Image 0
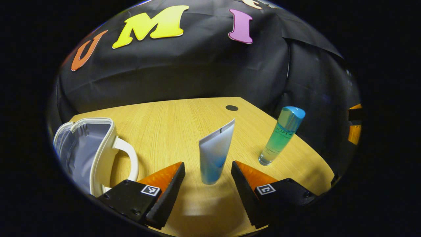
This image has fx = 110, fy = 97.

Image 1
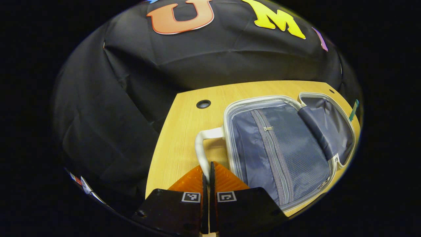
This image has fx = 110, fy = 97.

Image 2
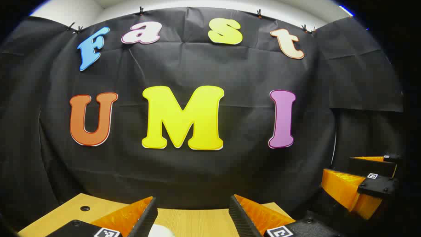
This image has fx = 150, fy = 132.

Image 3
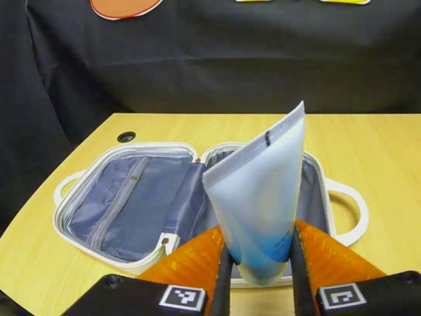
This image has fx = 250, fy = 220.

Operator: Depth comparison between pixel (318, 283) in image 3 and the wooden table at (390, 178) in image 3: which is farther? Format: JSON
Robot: {"value": "wooden table at (390, 178) in image 3"}
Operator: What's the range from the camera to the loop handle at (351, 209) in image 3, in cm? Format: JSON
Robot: {"value_cm": 35.5}
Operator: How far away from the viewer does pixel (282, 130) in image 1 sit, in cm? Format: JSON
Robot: {"value_cm": 17.1}
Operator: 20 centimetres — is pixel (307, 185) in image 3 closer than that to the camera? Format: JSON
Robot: {"value": false}
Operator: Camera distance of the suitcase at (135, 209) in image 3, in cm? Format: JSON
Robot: {"value_cm": 37.7}
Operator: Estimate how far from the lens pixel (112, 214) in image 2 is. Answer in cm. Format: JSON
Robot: {"value_cm": 6.8}
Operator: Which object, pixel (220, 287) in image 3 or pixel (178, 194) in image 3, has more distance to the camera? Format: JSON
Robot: {"value": "pixel (178, 194) in image 3"}
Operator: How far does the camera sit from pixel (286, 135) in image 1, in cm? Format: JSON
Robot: {"value_cm": 16.1}
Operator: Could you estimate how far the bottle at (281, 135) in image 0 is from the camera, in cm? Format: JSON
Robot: {"value_cm": 13.5}
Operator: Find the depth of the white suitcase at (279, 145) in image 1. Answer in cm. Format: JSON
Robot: {"value_cm": 15.2}
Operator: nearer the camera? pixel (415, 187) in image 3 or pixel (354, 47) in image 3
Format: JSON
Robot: {"value": "pixel (415, 187) in image 3"}
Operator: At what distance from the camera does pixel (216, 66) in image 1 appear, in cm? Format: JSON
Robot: {"value_cm": 37.7}
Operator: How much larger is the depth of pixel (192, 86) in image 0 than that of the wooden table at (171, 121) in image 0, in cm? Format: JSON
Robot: {"value_cm": 14.5}
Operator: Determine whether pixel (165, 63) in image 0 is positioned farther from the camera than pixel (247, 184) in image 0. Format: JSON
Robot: {"value": true}
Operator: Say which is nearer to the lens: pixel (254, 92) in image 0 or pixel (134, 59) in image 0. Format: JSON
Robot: {"value": "pixel (134, 59) in image 0"}
